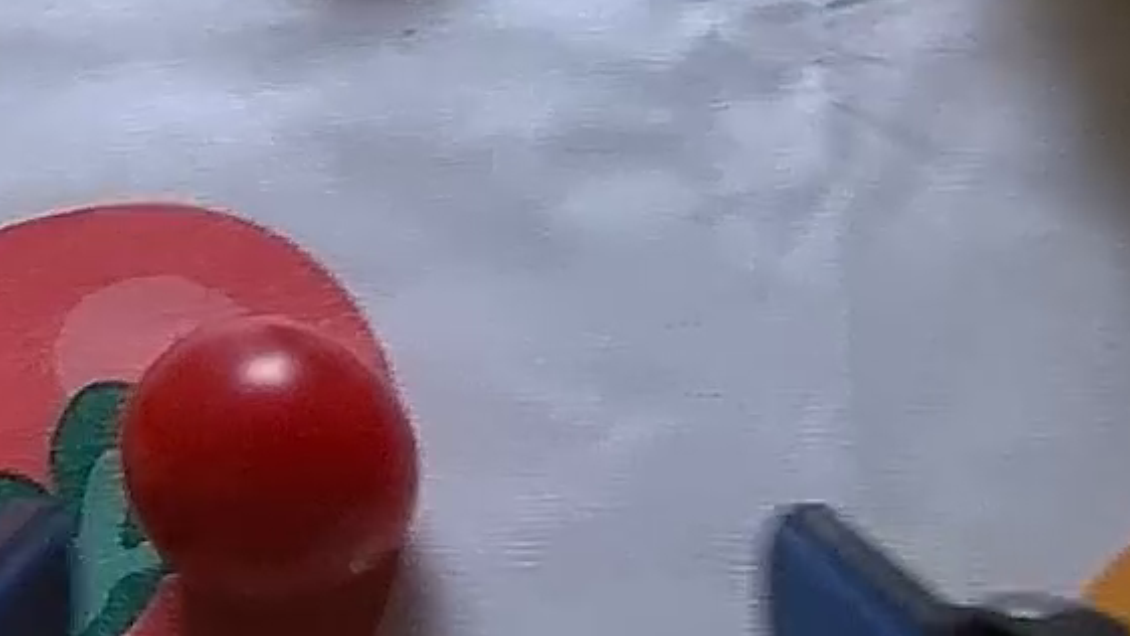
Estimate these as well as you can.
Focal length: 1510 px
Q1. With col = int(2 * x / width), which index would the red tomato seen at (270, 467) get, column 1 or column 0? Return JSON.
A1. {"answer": "column 0"}

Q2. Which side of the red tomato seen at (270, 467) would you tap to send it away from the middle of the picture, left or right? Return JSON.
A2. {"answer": "right"}

